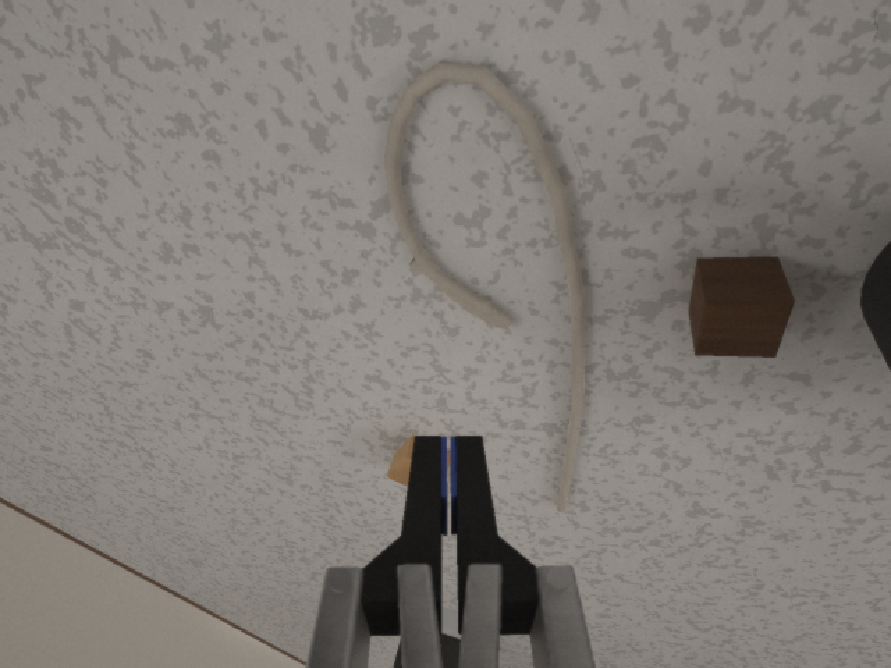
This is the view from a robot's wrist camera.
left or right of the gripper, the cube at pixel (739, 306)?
right

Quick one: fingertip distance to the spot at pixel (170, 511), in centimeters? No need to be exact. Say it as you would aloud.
forty-three centimetres

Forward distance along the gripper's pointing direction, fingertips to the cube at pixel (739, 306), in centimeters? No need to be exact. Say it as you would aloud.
four centimetres

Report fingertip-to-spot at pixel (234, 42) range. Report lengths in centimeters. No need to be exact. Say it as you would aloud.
fourteen centimetres

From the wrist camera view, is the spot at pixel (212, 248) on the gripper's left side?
yes

